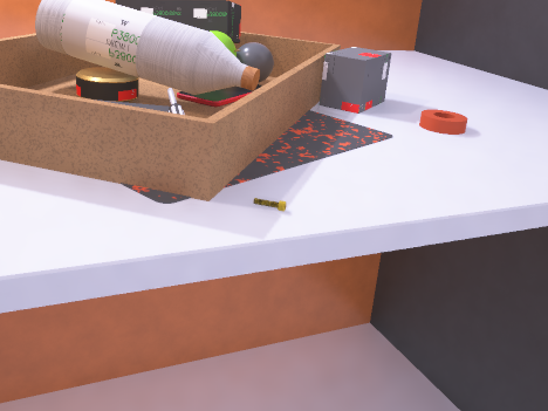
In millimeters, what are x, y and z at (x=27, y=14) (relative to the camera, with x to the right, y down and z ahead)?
(-483, -374, 1212)

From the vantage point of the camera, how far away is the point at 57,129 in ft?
1.963

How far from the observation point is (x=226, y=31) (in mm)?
998

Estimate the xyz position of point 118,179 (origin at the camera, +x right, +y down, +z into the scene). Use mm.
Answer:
(-148, -25, 598)

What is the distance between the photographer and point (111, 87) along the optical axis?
0.845 meters

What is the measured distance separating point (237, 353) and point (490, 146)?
113.3 cm

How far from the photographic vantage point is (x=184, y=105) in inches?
34.69

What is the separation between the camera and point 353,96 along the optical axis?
3.073ft

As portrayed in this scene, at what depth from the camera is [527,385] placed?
1418mm

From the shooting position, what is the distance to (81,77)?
0.848m

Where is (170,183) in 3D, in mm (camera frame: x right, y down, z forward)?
(-97, -21, 583)

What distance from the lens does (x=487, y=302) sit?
1501 mm

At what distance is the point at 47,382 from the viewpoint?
5.101ft

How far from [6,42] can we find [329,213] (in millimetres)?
540

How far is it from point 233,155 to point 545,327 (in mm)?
1013
